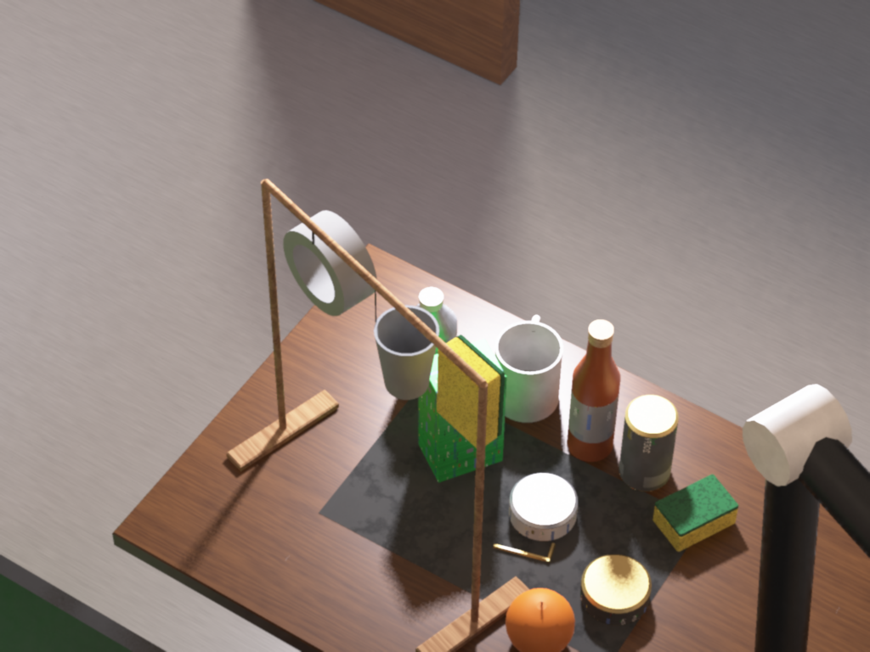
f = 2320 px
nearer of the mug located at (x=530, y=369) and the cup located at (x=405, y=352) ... cup
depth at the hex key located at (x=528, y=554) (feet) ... 9.4
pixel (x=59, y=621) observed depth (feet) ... 8.4
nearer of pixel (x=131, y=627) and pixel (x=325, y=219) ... pixel (x=325, y=219)
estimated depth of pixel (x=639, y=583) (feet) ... 9.2
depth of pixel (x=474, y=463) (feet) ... 9.7
